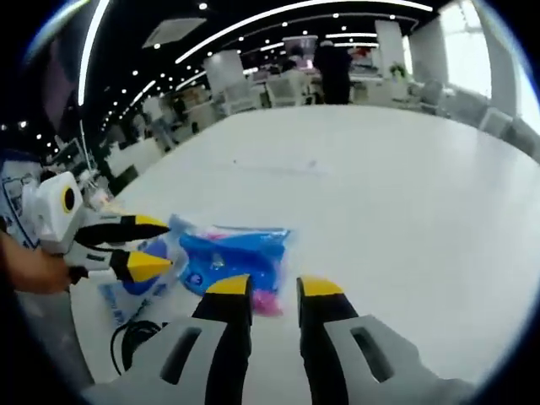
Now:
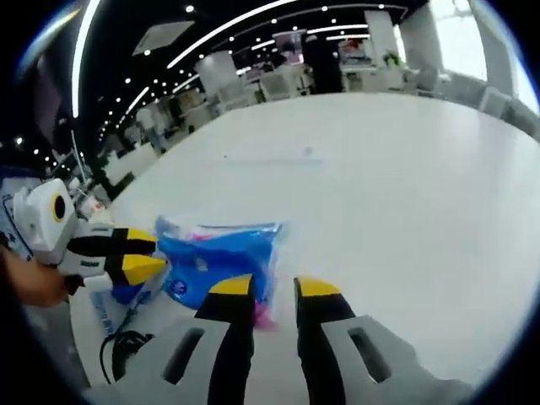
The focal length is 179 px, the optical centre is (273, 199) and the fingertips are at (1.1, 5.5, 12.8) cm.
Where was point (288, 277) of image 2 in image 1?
[295, 275]
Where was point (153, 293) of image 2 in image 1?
[169, 285]
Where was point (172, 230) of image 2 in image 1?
[188, 228]
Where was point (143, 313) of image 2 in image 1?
[157, 303]
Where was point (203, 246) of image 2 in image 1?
[220, 244]
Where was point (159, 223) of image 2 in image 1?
[172, 221]
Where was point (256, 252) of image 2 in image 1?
[268, 252]
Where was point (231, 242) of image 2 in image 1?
[245, 242]
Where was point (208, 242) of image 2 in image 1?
[224, 241]
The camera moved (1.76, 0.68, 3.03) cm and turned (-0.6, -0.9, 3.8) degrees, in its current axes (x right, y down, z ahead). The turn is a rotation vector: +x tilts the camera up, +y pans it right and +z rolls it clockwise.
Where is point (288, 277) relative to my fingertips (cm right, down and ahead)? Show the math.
In image 1: (295, 275)
Lens distortion: small
With the camera's turn undone = (295, 275) rotated by (0.6, 0.9, -3.8) degrees = (303, 271)
Shift in x = 303 - 288 = 15 px
Pixels from centre = 303 - 273 = 30 px
Depth = (focal length * move right - pixels from centre * move ahead) / shift = (179 * 1.76 - 30 * 3.03) / 15 = (315.04 - 90.9) / 15 = 224.14 / 15 = 14.9 cm
Right of the camera: about 1.3 cm
Down from the camera: about 7.0 cm
From the fingertips = (right, down, depth) - fingertips = (1.3, 7.0, 14.9) - (1.1, 5.5, 12.8) = (0.2, 1.5, 2.1) cm
Would the fingertips close on that exact spot? no
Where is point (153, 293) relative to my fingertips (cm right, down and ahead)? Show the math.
In image 1: (169, 285)
Lens distortion: too large to triangulate
Estimated depth: about 15.8 cm
Right of the camera: about -14.5 cm
Down from the camera: about 11.4 cm
From the fingertips = (right, down, depth) - fingertips = (-14.5, 11.4, 15.8) - (1.1, 5.5, 12.8) = (-15.6, 5.9, 3.0) cm
Would the fingertips close on that exact spot? no
